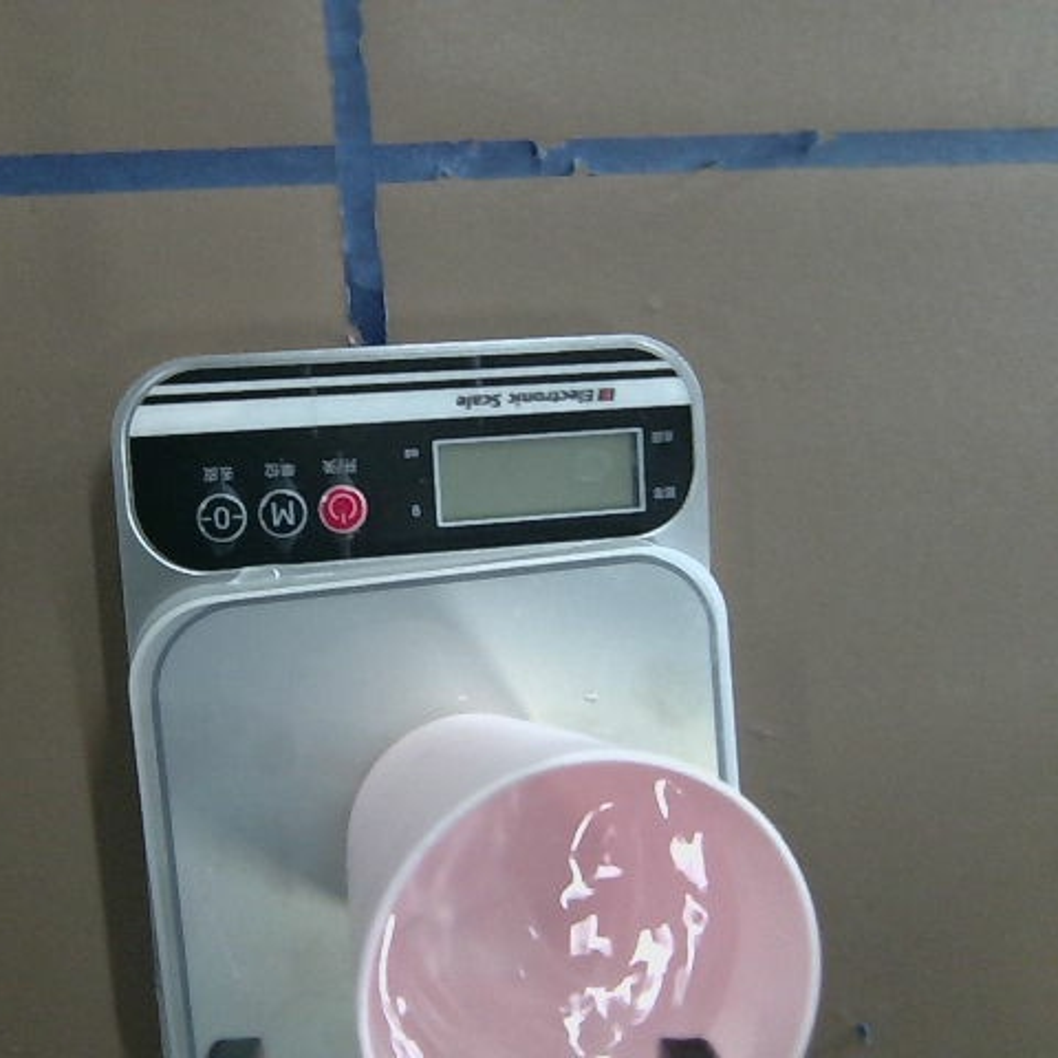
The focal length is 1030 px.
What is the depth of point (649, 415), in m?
0.262
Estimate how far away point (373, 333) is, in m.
0.270
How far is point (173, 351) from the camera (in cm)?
26.2
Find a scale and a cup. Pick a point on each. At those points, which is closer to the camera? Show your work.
Scale: at (380, 541), depth ≈ 25.2 cm
Cup: at (567, 893), depth ≈ 21.4 cm
Depths: 21.4 < 25.2
Answer: cup
